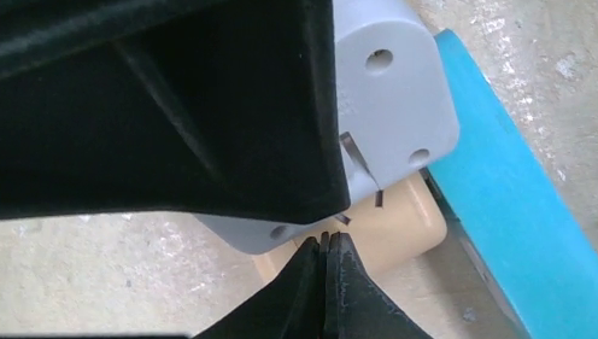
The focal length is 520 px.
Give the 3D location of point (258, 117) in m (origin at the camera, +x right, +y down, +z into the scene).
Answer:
(-0.007, -0.009, 0.089)

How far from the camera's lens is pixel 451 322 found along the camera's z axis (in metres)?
0.200

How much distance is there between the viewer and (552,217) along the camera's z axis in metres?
0.151

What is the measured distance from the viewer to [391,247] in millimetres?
151

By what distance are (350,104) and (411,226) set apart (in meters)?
0.056

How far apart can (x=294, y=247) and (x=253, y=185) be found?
5.5cm

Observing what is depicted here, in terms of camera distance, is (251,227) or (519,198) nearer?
(251,227)

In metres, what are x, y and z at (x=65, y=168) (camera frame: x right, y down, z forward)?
(-0.037, 0.000, 0.087)

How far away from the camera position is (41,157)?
0.084 meters

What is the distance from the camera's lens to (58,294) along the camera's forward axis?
0.750 feet

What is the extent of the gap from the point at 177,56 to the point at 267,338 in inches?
1.73

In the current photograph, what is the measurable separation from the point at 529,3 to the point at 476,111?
8.4cm

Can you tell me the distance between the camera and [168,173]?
93 millimetres

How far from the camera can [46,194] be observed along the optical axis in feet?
0.282

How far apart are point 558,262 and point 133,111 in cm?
13.0

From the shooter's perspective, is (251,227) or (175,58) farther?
(251,227)

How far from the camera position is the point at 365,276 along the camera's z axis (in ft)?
0.359

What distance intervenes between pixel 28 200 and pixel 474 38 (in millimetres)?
179

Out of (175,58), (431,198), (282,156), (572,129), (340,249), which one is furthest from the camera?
(572,129)

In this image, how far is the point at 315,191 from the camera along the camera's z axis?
0.111 meters

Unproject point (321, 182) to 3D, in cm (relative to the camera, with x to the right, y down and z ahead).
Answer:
(0.5, 0.3, 10.9)

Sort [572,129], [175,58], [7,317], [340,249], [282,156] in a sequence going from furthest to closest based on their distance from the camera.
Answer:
[7,317] > [572,129] > [340,249] > [282,156] > [175,58]

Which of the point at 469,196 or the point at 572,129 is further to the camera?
the point at 572,129
